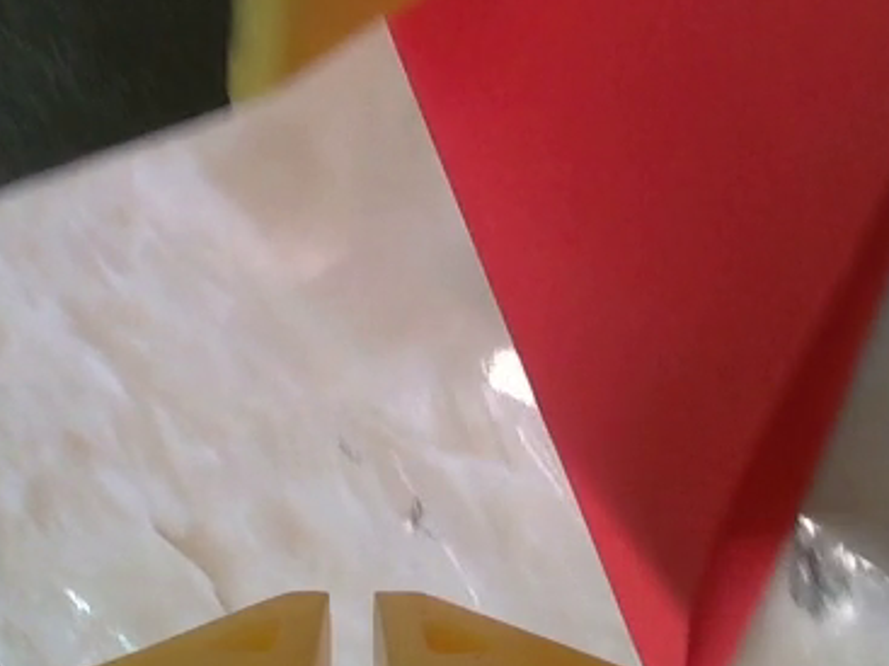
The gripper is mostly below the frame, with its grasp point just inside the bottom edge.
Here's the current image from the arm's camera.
Q1. Robot, how far forward along the approach axis is the layered red paper seen at (684, 73) from your fingertips?
a) 12 mm b) 33 mm c) 20 mm d) 54 mm
A1. b

Q2. In the wrist view, how should the gripper be shifted to sit in line with the layered red paper seen at (684, 73)?
a) left: 35 mm and up: 48 mm b) right: 35 mm and up: 48 mm c) left: 35 mm and down: 48 mm d) right: 35 mm and down: 48 mm
A2. b

